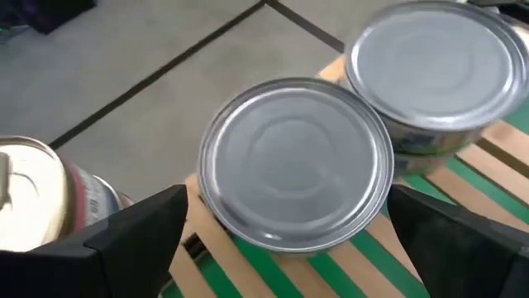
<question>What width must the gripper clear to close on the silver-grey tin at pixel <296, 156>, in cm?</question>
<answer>8.5</answer>
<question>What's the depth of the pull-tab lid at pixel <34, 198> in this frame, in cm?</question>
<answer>10.8</answer>
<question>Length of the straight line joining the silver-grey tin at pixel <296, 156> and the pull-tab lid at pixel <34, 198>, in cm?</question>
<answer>11.0</answer>
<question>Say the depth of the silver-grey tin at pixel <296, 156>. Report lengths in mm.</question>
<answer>120</answer>
